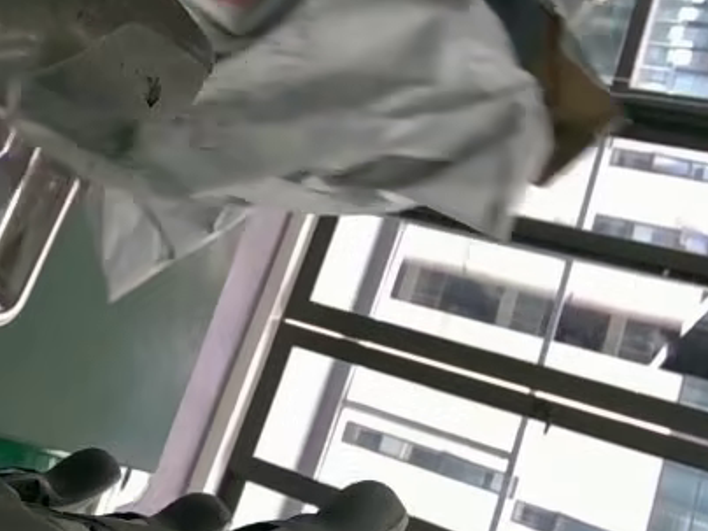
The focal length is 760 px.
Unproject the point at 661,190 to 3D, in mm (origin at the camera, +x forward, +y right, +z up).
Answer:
(3436, 1237, 306)

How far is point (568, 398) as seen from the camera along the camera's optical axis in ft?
10.36

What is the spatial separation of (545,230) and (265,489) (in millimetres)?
1618

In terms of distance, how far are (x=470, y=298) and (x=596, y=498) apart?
35.96 inches

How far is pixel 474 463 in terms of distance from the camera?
122.07 inches

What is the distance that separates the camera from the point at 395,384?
3.25 meters

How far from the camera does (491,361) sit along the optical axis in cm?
325.0

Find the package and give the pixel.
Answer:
[304, 23]

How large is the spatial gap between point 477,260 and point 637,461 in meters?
1.00

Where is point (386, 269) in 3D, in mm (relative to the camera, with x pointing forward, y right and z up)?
(3472, 127, -18)

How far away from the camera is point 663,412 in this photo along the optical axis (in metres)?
3.10

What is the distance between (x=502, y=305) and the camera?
334.5 centimetres

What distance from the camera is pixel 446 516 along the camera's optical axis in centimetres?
303.1

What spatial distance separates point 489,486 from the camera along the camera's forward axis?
3062 mm
